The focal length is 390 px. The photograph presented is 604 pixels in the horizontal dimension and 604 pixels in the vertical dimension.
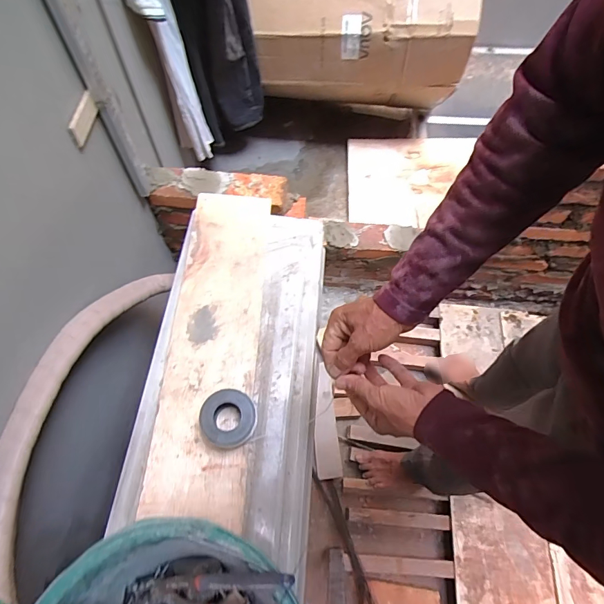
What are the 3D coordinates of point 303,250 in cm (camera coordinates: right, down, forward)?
(0.4, -10.6, 80.1)

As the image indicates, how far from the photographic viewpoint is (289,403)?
66.0 centimetres

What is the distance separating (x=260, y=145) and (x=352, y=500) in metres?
1.238

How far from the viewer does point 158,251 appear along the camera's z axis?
43.17 inches

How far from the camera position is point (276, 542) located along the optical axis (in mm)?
565

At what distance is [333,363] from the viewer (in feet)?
1.514

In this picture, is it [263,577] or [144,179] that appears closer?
[263,577]

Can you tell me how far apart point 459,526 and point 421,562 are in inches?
5.40

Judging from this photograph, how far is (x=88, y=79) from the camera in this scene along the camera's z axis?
68.6 cm

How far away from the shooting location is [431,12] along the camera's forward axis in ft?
3.621

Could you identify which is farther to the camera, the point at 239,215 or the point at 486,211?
the point at 239,215

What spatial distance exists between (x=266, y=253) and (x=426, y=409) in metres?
0.483

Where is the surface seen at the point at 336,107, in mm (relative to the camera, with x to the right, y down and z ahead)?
(137, -782, 1567)

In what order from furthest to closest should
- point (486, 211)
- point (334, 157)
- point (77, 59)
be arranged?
1. point (334, 157)
2. point (77, 59)
3. point (486, 211)

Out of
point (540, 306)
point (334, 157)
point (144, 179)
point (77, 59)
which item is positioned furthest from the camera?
point (334, 157)

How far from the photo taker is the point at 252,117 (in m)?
1.299

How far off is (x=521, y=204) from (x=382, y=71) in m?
1.034

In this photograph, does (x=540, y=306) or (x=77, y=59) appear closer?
(x=77, y=59)

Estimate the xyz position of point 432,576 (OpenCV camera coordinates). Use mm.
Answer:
(324, 677, 963)

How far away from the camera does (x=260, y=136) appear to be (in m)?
1.477

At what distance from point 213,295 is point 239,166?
0.869 meters

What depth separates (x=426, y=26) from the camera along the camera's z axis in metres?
1.084

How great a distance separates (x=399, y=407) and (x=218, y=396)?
1.003ft
